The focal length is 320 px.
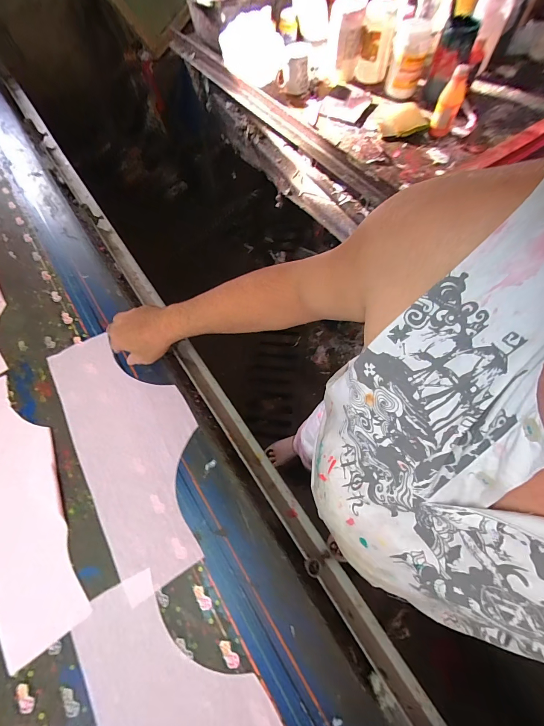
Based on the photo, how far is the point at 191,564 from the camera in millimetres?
486

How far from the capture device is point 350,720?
1.334 ft

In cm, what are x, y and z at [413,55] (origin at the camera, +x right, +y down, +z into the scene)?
(38.1, -82.9, 85.7)

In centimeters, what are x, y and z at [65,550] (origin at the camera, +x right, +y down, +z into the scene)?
(-32.4, 29.4, 49.9)

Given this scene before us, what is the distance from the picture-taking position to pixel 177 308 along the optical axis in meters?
0.505

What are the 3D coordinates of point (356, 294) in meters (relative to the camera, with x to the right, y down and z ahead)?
(0.085, -0.069, 0.321)

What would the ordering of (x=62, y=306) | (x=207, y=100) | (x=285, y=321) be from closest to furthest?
(x=285, y=321) → (x=62, y=306) → (x=207, y=100)

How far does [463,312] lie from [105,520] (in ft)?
1.911

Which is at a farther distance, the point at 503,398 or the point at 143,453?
the point at 143,453

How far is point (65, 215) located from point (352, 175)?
0.773 metres

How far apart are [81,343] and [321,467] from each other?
1.795ft

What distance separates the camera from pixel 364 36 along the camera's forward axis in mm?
918

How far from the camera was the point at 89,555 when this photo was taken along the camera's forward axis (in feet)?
1.635

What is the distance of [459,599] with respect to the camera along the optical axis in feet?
0.973

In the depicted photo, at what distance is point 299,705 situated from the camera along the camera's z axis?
41.3 centimetres

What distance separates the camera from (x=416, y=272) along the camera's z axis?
24.8cm

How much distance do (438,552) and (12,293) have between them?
92.2 cm

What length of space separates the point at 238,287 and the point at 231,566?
427 mm

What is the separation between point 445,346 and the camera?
0.774 feet

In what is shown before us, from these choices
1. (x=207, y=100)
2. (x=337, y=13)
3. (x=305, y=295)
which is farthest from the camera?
(x=207, y=100)

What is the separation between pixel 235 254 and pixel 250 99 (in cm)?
102.2

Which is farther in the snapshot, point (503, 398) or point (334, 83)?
point (334, 83)

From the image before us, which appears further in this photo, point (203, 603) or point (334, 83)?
point (334, 83)
